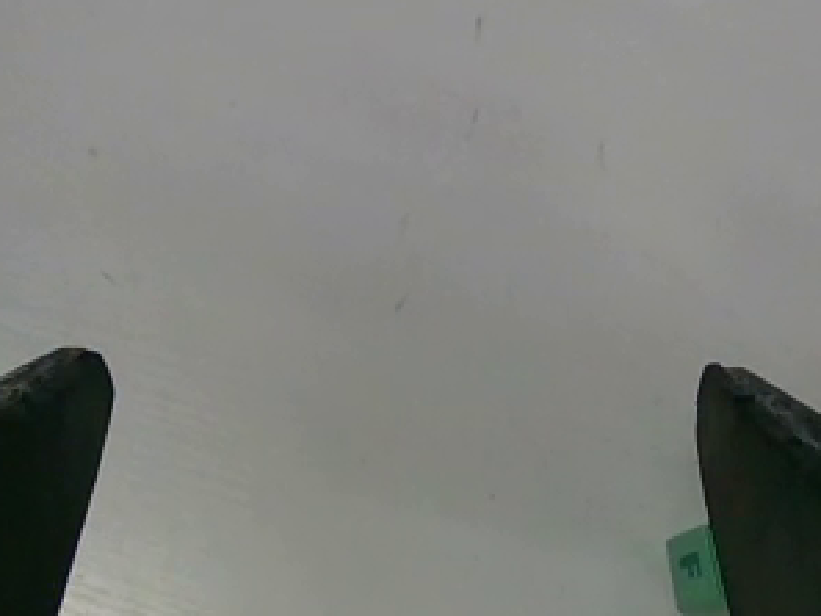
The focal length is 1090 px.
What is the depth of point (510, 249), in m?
0.48
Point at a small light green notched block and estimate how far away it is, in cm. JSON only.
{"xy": [695, 570], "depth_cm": 42.4}
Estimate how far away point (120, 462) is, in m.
0.40
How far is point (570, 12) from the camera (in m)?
0.56
